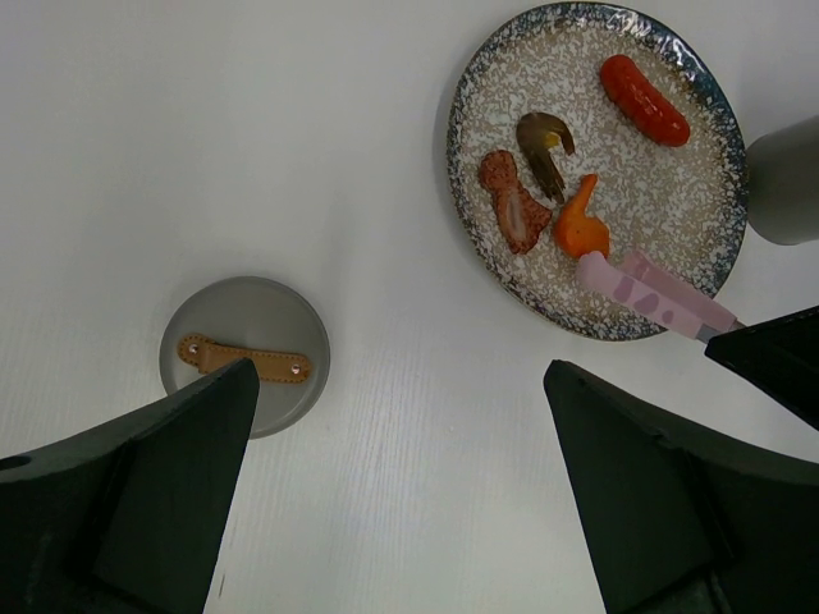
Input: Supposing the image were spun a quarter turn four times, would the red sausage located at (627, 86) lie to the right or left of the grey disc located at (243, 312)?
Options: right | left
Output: right
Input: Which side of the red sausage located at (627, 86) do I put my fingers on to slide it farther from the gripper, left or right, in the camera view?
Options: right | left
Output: left
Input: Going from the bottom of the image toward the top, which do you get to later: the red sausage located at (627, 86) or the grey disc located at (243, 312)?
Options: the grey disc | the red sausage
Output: the red sausage
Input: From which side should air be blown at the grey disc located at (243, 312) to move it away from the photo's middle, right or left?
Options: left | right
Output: right
